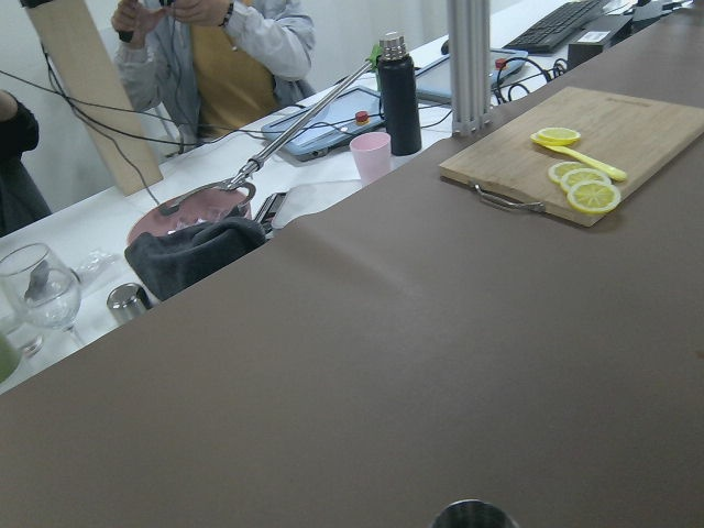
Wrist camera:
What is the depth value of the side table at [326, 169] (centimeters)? About 106.4 cm.
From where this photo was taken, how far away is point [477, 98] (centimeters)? That's 80.2 cm.
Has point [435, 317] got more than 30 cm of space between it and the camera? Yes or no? yes
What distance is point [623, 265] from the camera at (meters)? I'd estimate 0.537 m.
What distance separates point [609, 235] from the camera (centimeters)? Around 57.9 cm.
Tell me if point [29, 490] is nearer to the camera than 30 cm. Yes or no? no
